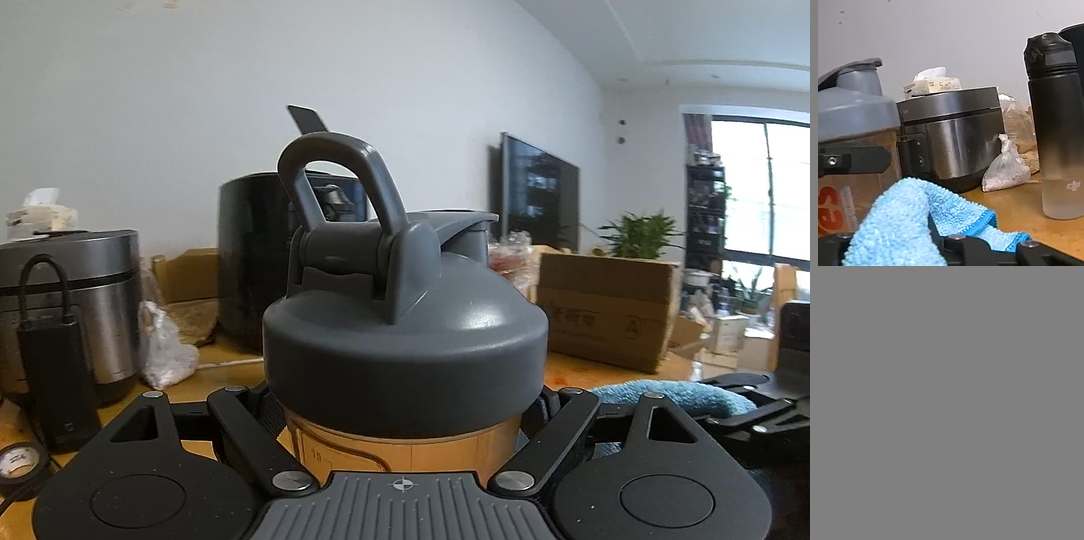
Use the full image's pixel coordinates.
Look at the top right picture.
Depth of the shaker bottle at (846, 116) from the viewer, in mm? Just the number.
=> 233
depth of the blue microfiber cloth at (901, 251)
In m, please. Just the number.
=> 0.082
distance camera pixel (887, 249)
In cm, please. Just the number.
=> 8.2
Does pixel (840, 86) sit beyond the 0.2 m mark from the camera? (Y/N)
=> Y
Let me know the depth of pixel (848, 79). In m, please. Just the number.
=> 0.246
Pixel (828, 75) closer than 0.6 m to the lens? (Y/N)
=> Y
